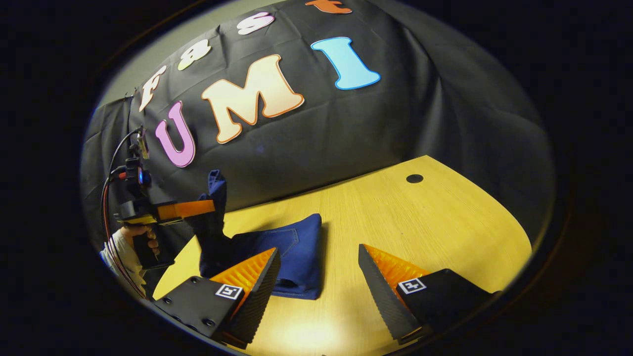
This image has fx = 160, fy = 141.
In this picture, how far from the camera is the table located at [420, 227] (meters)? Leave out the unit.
0.261
